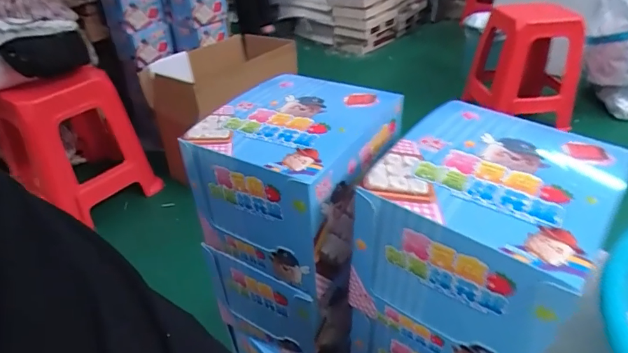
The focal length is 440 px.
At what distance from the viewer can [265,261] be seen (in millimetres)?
422

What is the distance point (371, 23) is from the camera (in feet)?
7.786

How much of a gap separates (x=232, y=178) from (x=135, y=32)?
65.68 inches

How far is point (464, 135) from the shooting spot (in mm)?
358

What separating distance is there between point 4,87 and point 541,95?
201.9 cm

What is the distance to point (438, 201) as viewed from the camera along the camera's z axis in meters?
0.299

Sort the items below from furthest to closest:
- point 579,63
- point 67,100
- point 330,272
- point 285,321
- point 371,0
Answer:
point 371,0
point 579,63
point 67,100
point 285,321
point 330,272

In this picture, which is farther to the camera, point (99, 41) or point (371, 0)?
point (371, 0)

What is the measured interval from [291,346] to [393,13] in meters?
2.307

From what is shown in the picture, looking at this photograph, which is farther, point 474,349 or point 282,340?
point 282,340

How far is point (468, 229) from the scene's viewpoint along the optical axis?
28.0 cm

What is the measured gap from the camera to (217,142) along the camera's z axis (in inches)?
15.44

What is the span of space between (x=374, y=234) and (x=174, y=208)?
56.94 inches

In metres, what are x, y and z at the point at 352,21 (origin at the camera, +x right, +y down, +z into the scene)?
(0.208, -0.847, 2.399)

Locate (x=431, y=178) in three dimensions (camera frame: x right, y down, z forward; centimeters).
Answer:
(8.3, 0.1, 31.5)

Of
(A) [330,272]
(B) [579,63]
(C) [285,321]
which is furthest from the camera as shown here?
(B) [579,63]

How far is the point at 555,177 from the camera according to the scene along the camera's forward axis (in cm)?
30.8

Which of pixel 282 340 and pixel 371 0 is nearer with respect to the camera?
pixel 282 340

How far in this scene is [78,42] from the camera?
141.6 centimetres

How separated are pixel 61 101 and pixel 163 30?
59.9 centimetres

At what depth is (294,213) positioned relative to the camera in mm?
360

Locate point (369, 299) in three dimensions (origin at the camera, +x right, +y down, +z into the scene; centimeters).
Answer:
(4.7, 10.6, 37.8)

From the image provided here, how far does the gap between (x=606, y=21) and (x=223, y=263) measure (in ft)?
6.271
